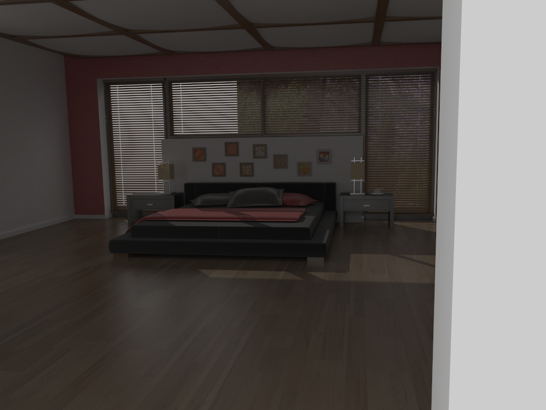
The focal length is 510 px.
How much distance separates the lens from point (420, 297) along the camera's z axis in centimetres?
372

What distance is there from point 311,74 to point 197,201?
8.01ft

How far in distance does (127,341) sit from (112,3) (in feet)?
9.98

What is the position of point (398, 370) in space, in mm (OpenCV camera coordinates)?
(627, 826, 2545)

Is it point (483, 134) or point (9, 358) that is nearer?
point (483, 134)

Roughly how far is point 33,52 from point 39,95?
1.85ft

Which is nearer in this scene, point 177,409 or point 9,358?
point 177,409

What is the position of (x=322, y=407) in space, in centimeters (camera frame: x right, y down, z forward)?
(22, 88, 220)

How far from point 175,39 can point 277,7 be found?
187 cm

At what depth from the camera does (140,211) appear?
757cm

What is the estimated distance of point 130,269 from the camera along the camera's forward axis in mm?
4708

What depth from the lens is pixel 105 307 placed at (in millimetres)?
3605

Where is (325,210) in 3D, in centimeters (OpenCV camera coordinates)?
(72, 8, 704)

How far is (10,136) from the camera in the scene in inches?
256

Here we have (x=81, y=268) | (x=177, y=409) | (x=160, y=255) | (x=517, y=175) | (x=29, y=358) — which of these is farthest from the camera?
(x=160, y=255)

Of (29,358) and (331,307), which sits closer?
(29,358)

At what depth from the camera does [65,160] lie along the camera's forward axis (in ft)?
25.3

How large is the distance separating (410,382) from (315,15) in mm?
3626

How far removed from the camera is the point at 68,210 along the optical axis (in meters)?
7.80

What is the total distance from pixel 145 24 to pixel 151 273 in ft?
8.33

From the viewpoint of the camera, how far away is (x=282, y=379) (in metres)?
2.47

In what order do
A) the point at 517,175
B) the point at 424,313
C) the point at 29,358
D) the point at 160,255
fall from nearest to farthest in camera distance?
the point at 517,175
the point at 29,358
the point at 424,313
the point at 160,255

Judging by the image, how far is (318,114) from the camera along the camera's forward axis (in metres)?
7.36
